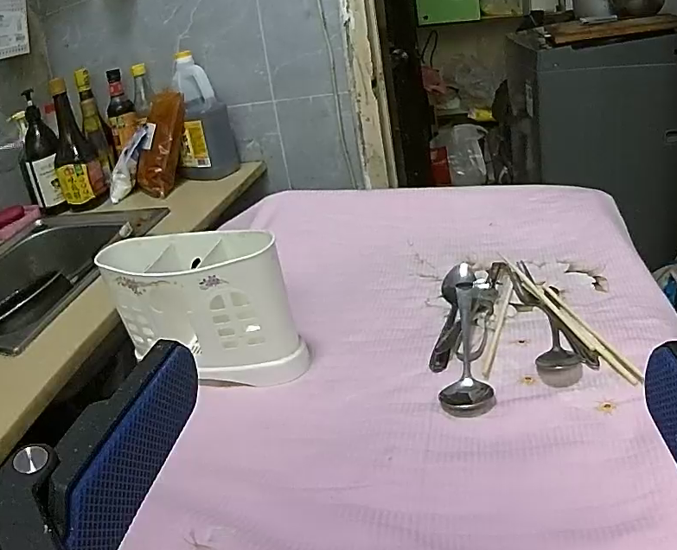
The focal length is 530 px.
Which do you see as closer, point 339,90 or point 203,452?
point 203,452

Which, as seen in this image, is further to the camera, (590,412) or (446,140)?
(446,140)

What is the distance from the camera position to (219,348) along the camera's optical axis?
18.03 inches

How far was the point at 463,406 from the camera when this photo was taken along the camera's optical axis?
0.390 meters

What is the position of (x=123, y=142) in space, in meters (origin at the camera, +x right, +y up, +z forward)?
(-0.460, 0.261, 1.031)

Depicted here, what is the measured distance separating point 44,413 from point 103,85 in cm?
81.4

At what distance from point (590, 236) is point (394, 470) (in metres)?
0.383

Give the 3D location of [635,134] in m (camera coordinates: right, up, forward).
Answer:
(0.762, 0.347, 1.178)

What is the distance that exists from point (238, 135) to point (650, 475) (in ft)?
3.115

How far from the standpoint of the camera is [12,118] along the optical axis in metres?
0.956

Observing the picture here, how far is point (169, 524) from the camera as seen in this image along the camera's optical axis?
333 mm

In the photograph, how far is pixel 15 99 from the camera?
3.177ft

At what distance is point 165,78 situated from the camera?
1011 mm

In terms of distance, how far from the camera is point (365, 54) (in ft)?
3.012

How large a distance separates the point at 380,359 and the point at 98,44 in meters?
0.961

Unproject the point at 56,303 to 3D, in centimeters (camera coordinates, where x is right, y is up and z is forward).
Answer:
(-38.1, -5.1, 64.6)

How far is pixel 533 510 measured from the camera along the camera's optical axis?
299mm

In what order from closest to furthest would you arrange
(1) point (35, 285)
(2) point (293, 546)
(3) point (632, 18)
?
(2) point (293, 546) < (1) point (35, 285) < (3) point (632, 18)

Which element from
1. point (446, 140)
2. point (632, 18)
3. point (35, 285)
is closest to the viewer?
point (35, 285)

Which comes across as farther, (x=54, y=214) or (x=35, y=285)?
(x=54, y=214)

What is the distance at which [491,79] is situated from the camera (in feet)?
6.509

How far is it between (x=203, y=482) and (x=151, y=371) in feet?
1.027

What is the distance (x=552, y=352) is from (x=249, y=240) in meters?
0.279
